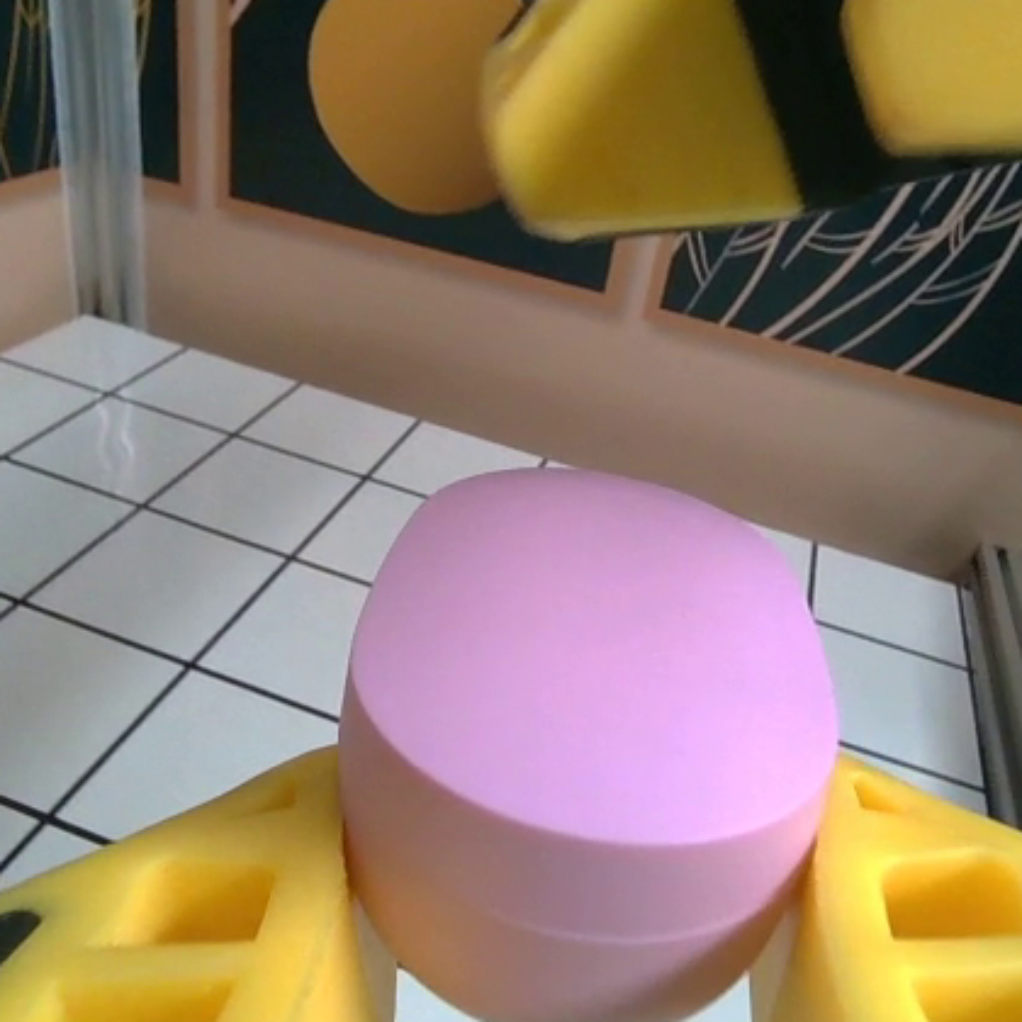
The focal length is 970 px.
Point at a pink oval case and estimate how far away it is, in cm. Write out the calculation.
Position in the image: (590, 697)
Opposite edges: (345, 694), (818, 820)
Apparent size = √((818 - 345)² + (820 - 694)²) = 489 px
Actual size ≈ 3.4 cm
Distance = focal length · actual size / apparent size = 970 · 3.4 / 489 = 6.7 cm
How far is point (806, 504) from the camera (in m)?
0.739
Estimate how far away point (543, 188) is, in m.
0.131
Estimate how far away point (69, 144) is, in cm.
73.1
